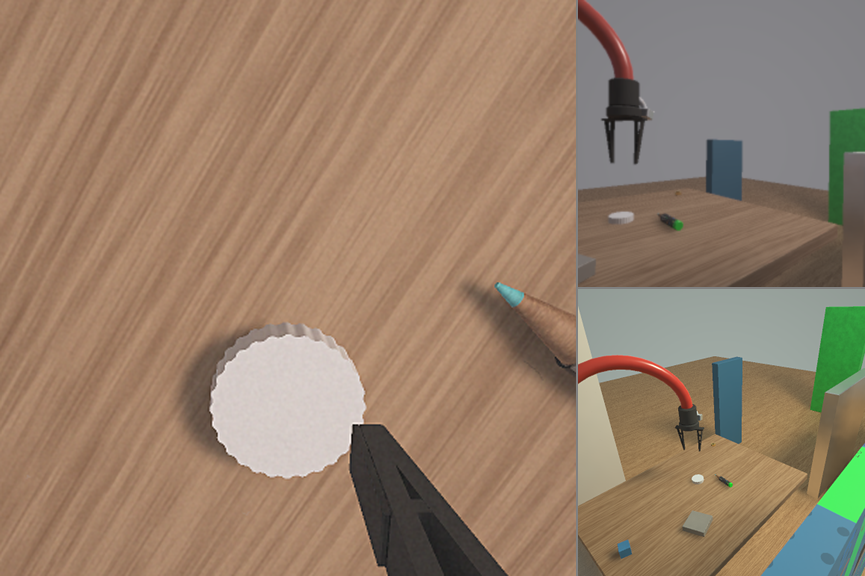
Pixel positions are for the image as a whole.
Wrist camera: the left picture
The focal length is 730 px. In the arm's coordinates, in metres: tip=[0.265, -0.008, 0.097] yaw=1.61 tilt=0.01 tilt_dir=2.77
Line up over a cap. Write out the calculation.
Cap: pixel (286, 401)
Spot straight below the gripper: (195, 268)
Gap right in the picture ≈ 0.029 m
Gap up in the picture ≈ -0.039 m
Picture right, in the arm's axes = (cos(yaw), sin(yaw)) = (cos(1.61), sin(1.61)) = (-0.039, 0.999)
Picture up, in the arm's axes = (-sin(yaw), cos(yaw)) = (-0.999, -0.039)
Move = gap right · picture right + gap up · picture up = 0.029 · (-0.039, 0.999) + (-0.039) · (-0.999, -0.039) = (0.038, 0.030) m
Goal = tip + move = (0.265, -0.008) + (0.038, 0.030) = (0.303, 0.022) m
Distance to move = √(0.038² + 0.030²) = 0.048 m
Lined up to begin with (within 0.02 m)? 0.048 ≥ 0.02, so no
